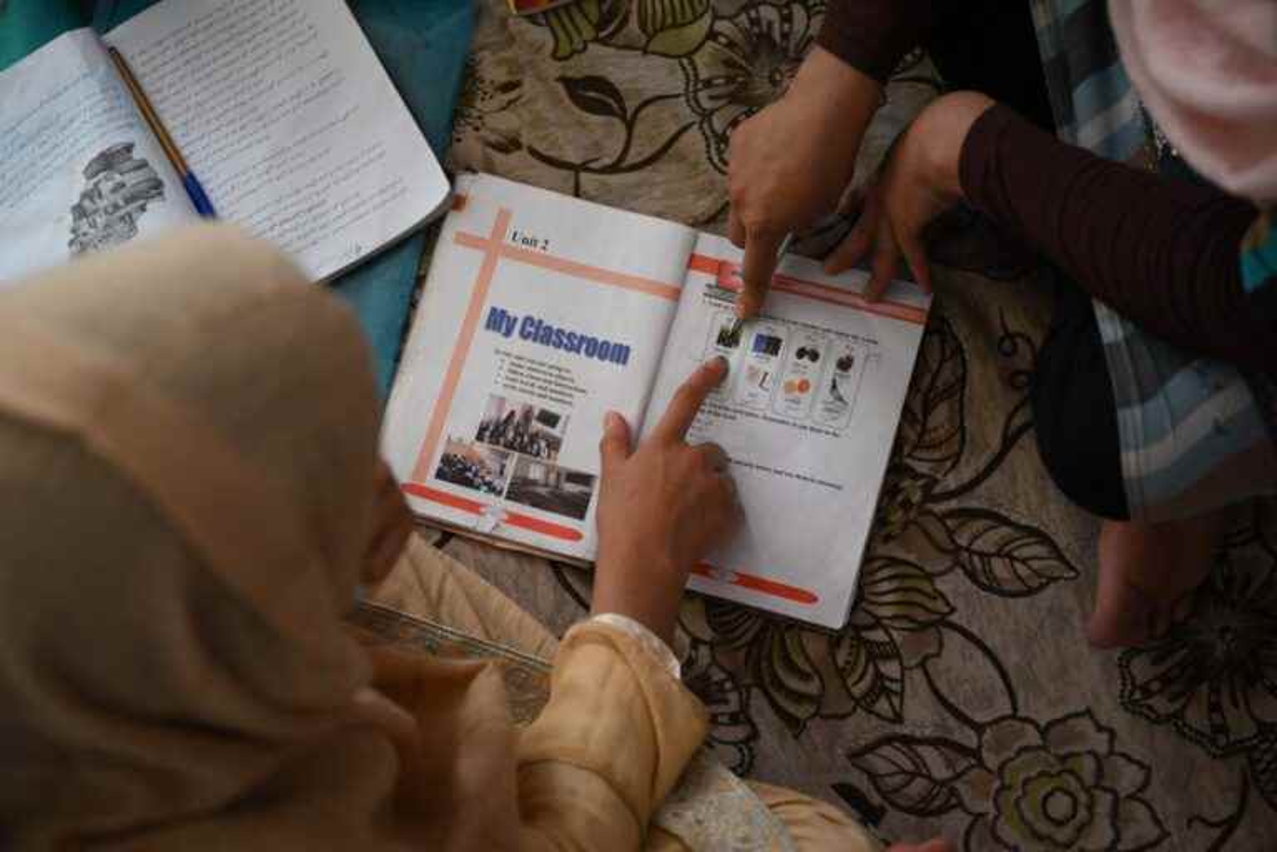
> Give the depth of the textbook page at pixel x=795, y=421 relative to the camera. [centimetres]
119.2 centimetres
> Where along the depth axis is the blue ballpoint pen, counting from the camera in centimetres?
122.5 centimetres
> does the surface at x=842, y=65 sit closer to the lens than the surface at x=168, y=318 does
No
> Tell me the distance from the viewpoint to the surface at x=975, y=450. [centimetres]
119.9 centimetres
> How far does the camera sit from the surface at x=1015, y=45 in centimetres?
115.3 centimetres
